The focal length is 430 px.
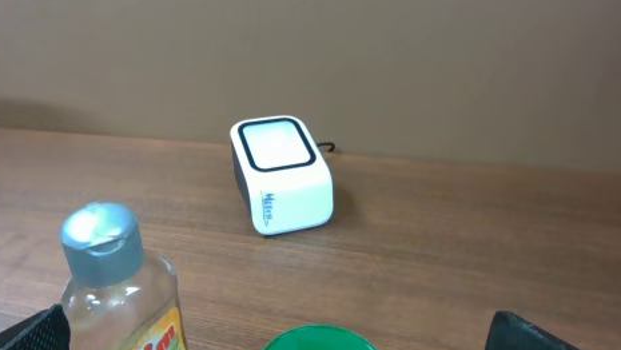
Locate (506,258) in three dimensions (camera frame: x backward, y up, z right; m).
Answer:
(-0.425, -0.079, 0.185)

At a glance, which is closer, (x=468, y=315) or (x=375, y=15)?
(x=468, y=315)

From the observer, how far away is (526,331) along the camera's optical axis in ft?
0.276

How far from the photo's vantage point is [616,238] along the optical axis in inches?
18.03

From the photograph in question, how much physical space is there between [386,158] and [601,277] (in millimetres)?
294

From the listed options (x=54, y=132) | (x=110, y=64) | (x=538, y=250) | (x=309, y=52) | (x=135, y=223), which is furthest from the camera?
(x=54, y=132)

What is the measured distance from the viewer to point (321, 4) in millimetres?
559

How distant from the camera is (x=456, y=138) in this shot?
1.988 feet

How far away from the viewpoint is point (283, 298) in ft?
1.208

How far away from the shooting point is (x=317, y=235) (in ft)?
1.492

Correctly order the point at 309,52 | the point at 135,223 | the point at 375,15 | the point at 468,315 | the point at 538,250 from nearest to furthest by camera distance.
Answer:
the point at 135,223 < the point at 468,315 < the point at 538,250 < the point at 375,15 < the point at 309,52

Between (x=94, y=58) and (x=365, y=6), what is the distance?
1.387 ft

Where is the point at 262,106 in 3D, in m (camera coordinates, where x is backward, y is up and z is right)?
(-0.638, 0.102, -0.072)

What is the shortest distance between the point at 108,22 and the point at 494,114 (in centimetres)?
56.3

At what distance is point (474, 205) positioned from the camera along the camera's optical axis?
1.690ft

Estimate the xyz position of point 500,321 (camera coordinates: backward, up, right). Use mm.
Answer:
(-94, -31, 40)

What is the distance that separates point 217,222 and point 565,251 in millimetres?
353

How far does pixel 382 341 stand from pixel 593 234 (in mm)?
277

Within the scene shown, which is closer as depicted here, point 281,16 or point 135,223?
point 135,223

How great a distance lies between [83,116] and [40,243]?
0.341 m

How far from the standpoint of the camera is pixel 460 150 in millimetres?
612

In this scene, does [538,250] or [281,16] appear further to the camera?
[281,16]

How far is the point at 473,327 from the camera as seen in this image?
0.345 m
